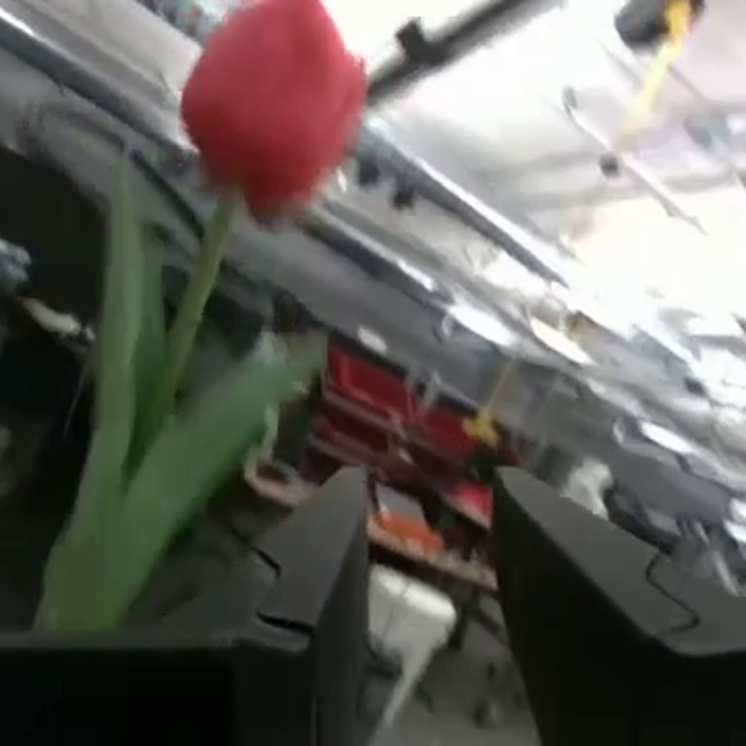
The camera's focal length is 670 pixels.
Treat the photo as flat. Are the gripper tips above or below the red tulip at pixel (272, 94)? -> below
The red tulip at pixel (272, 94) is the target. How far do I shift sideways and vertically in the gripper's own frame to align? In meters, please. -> left by 0.029, then up by 0.062
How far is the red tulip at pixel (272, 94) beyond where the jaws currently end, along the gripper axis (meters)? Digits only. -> 0.051
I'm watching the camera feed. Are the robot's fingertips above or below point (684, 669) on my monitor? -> above
